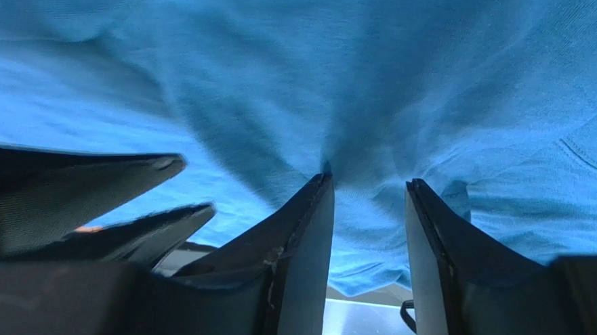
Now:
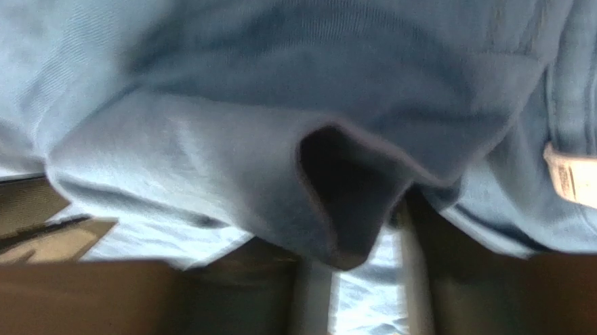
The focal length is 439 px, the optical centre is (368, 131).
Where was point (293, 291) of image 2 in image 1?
on the gripper
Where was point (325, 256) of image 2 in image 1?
on the gripper
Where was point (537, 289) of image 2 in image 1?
on the gripper
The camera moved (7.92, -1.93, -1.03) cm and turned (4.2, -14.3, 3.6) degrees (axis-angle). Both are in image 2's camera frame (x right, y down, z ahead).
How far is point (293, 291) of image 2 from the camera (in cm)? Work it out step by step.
Match in image 1: it moves with the camera, so can't triangulate
Estimated depth ≈ 6.7 cm
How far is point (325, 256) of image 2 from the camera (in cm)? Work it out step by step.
Match in image 1: it moves with the camera, so can't triangulate
Estimated depth ≈ 10.0 cm
